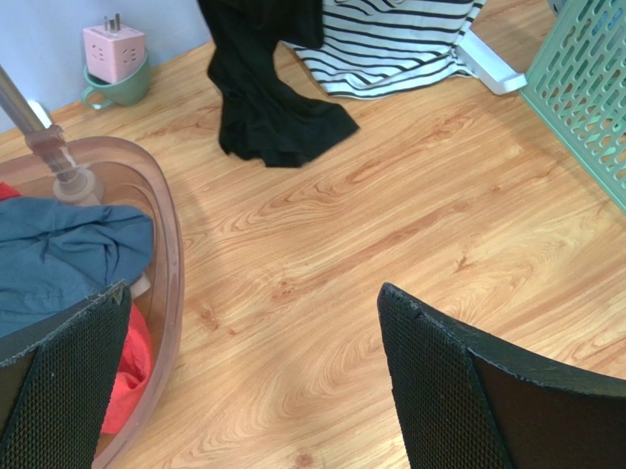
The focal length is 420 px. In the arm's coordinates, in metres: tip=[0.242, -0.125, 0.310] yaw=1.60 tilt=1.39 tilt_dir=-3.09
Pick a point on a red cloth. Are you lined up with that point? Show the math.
Red cloth: pixel (135, 370)
Spot straight below the gripper: (294, 409)
Gap right in the image: about -0.138 m
Gap up in the image: about 0.025 m
Image right, in the arm's axes = (cos(yaw), sin(yaw)) = (cos(1.60), sin(1.60)) = (-0.029, 1.000)
Image up, in the arm's axes = (-sin(yaw), cos(yaw)) = (-1.000, -0.029)
Move = gap right * image right + gap up * image up = -0.138 * (-0.029, 1.000) + 0.025 * (-1.000, -0.029) = (-0.021, -0.139) m
Goal = tip + move = (0.242, -0.125) + (-0.021, -0.139) = (0.221, -0.264) m
Distance to move = sqrt((-0.021)^2 + (-0.139)^2) = 0.141 m
Lined up (within 0.02 m)? 0.141 >= 0.02, so no
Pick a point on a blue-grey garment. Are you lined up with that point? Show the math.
Blue-grey garment: pixel (45, 249)
Spot straight below the gripper: (294, 409)
Gap right in the image: about -0.260 m
Gap up in the image: about 0.155 m
Image right, in the arm's axes = (cos(yaw), sin(yaw)) = (cos(1.60), sin(1.60)) = (-0.029, 1.000)
Image up, in the arm's axes = (-sin(yaw), cos(yaw)) = (-1.000, -0.029)
Move = gap right * image right + gap up * image up = -0.260 * (-0.029, 1.000) + 0.155 * (-1.000, -0.029) = (-0.147, -0.264) m
Goal = tip + move = (0.242, -0.125) + (-0.147, -0.264) = (0.095, -0.389) m
Distance to move = sqrt((-0.147)^2 + (-0.264)^2) = 0.302 m
Lined up (within 0.02 m)? 0.302 >= 0.02, so no
